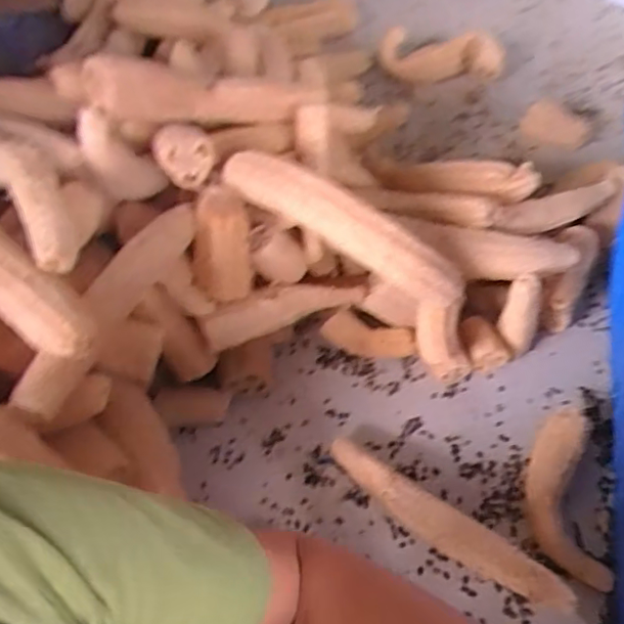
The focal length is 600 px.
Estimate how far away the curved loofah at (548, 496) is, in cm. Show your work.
Opposite edges: (566, 407), (595, 589)
Physical span ≈ 26.7 cm
Span in pixels = √((595 − 566)² + (589 − 407)²) = 184 px
Distance from the camera = focal length × physical span ÷ span in pixels = 600 × 26.7 ÷ 184 = 87.1 cm
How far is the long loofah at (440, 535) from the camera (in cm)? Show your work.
Opposite edges: (330, 453), (574, 609)
Physical span ≈ 41.0 cm
Span in pixels = √((574 − 330)² + (609 − 453)²) = 290 px
Distance from the camera = focal length × physical span ÷ span in pixels = 600 × 41.0 ÷ 290 = 84.8 cm
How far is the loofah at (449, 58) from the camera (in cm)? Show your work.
Opposite edges: (377, 53), (504, 60)
Physical span ≈ 33.2 cm
Span in pixels = √((504 − 377)² + (60 − 53)²) = 127 px
Distance from the camera = focal length × physical span ÷ span in pixels = 600 × 33.2 ÷ 127 = 156.9 cm
